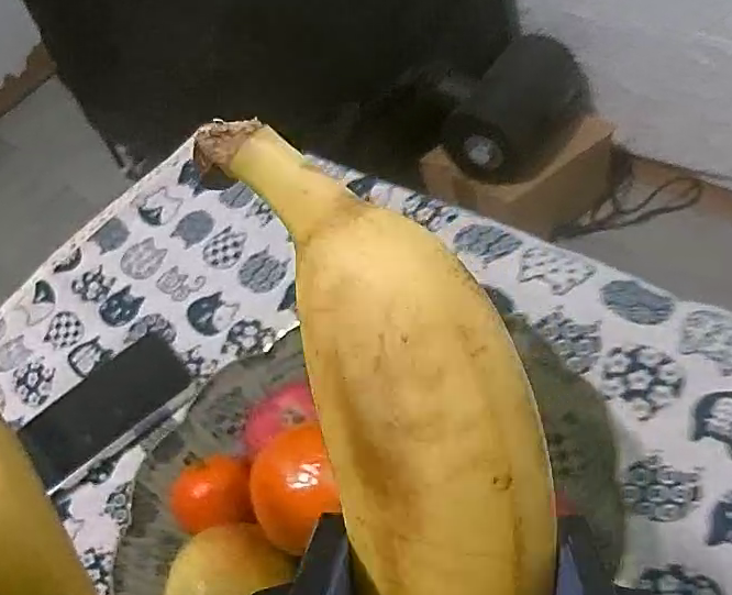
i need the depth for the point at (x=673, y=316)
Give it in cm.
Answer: 32.6 cm
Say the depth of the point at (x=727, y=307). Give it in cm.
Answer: 76.1 cm
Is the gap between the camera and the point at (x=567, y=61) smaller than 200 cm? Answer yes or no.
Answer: Yes
